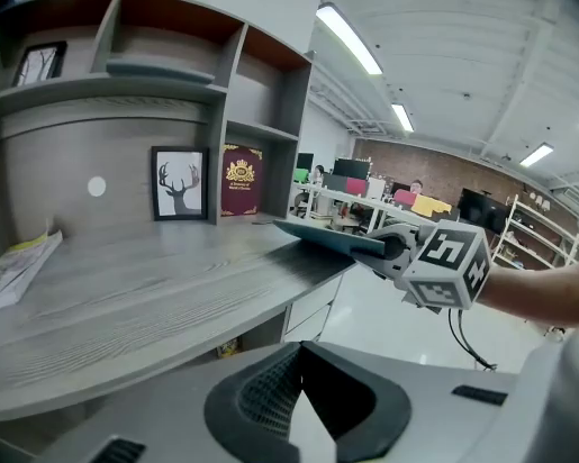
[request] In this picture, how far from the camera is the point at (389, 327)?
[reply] 1074 millimeters
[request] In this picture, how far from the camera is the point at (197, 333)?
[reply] 141 millimeters
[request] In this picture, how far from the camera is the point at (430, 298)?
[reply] 149 millimeters
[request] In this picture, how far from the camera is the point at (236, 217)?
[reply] 553 millimeters
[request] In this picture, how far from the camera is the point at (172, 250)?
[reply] 290 millimeters
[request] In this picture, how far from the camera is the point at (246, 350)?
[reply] 472 millimeters
